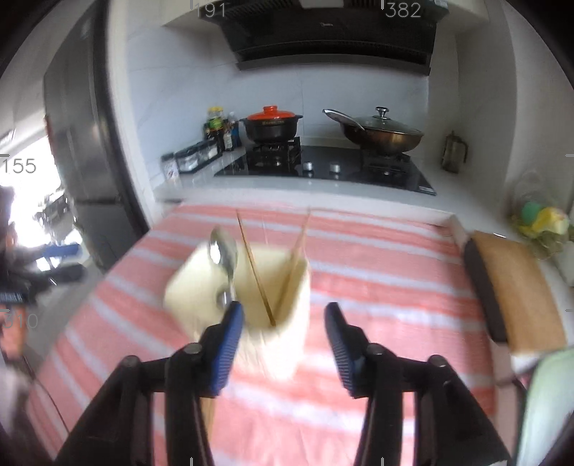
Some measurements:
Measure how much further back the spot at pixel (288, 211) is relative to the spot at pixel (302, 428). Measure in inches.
15.5 in.
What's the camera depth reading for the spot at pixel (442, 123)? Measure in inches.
28.3 in.
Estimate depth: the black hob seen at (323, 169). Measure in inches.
27.5 in.
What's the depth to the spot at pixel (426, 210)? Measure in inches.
19.5 in.
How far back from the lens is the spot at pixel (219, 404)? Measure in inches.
9.3 in.
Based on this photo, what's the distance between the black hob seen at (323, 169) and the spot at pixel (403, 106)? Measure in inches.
22.9 in.
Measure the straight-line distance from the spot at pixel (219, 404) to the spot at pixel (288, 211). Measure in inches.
19.4 in.
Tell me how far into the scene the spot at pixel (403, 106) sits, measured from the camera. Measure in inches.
29.7 in.
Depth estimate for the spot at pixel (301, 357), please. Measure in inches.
11.4 in.
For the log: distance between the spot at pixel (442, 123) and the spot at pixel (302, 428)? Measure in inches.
47.9 in.
